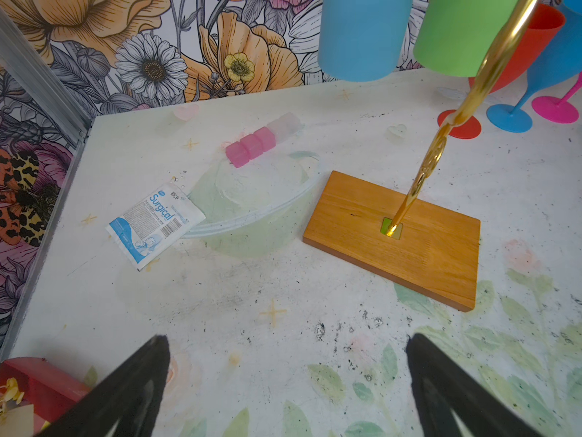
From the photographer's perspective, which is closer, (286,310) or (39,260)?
(286,310)

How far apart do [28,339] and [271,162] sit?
385mm

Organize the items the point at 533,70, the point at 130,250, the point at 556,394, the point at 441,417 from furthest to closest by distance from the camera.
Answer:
the point at 533,70 → the point at 130,250 → the point at 556,394 → the point at 441,417

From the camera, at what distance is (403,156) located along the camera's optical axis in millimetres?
425

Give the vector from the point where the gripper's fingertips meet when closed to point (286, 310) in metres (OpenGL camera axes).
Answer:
(-0.005, -0.058, -0.210)

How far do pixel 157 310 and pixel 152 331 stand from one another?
2.3 centimetres

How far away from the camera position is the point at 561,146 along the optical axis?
42.1 centimetres

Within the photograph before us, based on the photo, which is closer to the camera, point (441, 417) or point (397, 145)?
point (441, 417)

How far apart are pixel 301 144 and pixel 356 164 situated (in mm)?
106

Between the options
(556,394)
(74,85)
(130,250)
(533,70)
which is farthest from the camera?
(74,85)

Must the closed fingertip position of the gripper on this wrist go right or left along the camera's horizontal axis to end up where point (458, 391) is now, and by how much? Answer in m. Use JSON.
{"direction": "right", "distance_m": 0.050}

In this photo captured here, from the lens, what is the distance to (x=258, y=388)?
10.59 inches

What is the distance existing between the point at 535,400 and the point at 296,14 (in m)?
0.608

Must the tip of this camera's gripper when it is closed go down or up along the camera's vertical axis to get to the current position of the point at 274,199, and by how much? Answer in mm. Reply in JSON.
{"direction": "up", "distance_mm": 76}

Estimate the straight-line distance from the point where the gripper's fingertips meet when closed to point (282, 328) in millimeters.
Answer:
214

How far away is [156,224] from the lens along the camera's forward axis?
36.5 cm

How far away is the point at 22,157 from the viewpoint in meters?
0.402

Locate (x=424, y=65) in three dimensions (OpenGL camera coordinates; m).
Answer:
(0.139, 0.149, -0.251)

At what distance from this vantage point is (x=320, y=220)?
0.344 meters

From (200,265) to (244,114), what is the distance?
0.983ft

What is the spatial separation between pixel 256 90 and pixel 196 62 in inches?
5.19

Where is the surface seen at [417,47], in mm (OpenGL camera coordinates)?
(134, 169, -254)

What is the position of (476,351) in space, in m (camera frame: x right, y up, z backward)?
(0.207, -0.138, -0.279)

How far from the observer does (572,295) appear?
0.996 feet

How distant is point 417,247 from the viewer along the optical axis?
0.318 metres

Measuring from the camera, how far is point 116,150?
0.454 metres

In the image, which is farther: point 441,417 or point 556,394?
point 556,394
